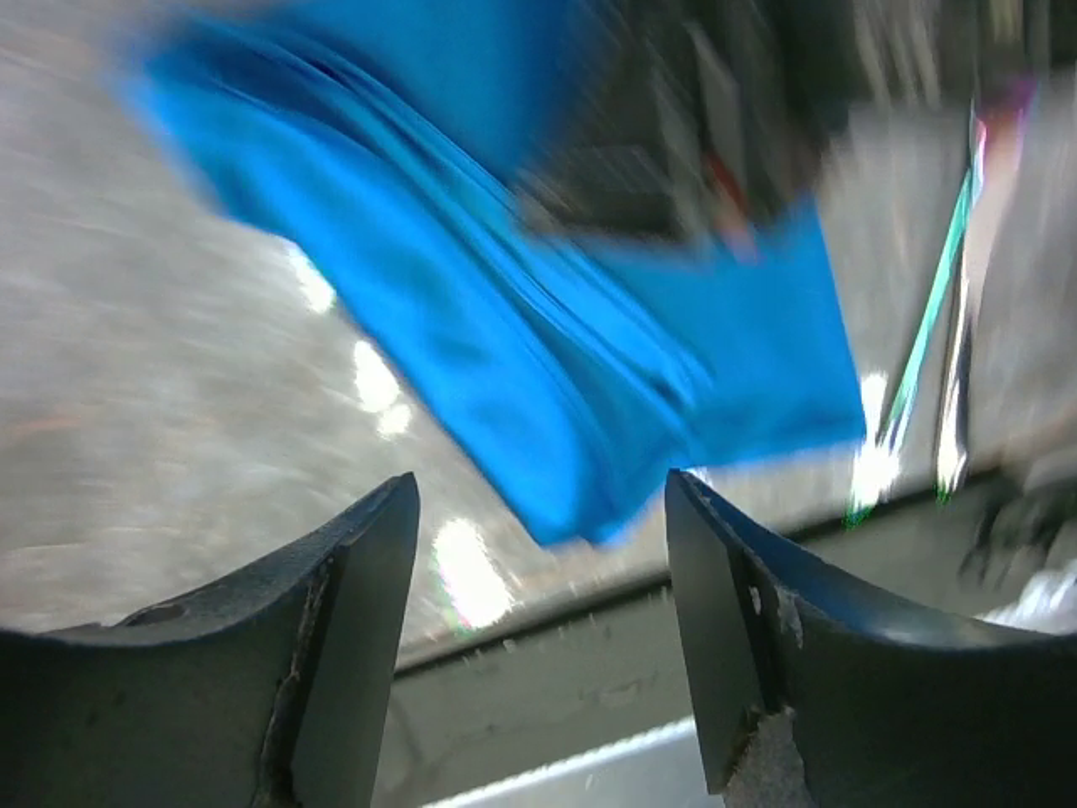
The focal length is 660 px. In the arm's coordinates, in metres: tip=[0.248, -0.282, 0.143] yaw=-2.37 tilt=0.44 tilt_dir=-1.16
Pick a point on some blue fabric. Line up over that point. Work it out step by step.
Blue fabric: at (360, 130)
Where the gripper would land: (489, 305)
Offset right in the picture ≈ -0.042 m
Offset up in the picture ≈ 0.067 m
Picture right, in the arm's axes = (cos(yaw), sin(yaw)) = (cos(-2.37), sin(-2.37)) = (-0.717, -0.697)
Picture up, in the arm's axes = (-sin(yaw), cos(yaw)) = (0.697, -0.717)
Move = offset right × picture right + offset up × picture up = -0.042 × (-0.717, -0.697) + 0.067 × (0.697, -0.717) = (0.077, -0.019) m
New position = tip + move = (0.248, -0.282) + (0.077, -0.019) = (0.325, -0.301) m
Length of the move = √(0.077² + (-0.019)²) = 0.079 m
Lined up already (within 0.02 m)? 0.079 ≥ 0.02, so no
